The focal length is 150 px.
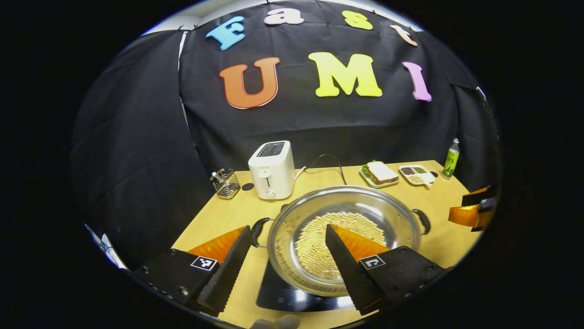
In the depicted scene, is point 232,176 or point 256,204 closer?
point 256,204

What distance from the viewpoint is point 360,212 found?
11.68 inches

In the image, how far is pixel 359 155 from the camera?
68.6cm

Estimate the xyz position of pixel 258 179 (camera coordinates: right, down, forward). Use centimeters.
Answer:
(-9.9, 4.5, 43.2)

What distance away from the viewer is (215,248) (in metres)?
0.087

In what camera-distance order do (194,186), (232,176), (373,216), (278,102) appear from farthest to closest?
(194,186), (278,102), (232,176), (373,216)

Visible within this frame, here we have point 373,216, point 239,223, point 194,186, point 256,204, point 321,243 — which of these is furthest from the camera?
point 194,186

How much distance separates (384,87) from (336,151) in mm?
483

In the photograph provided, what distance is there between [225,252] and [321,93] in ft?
2.255

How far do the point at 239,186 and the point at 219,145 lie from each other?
0.315 m

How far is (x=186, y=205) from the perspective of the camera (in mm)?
613

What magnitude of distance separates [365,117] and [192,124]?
2.935 feet

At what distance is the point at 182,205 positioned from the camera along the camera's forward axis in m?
0.591

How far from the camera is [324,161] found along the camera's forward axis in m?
0.704

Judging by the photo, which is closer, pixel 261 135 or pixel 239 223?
pixel 239 223

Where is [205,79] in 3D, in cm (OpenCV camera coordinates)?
(-44.2, -50.9, 52.3)

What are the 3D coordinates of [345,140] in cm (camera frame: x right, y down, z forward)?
(26.5, -14.1, 65.9)

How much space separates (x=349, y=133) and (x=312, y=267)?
635 mm

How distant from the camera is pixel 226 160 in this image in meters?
0.728

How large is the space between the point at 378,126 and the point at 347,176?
34.2 cm

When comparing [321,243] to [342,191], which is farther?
[342,191]

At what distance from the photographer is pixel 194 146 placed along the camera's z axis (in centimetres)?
65.0

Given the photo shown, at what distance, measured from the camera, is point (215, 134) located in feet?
2.166
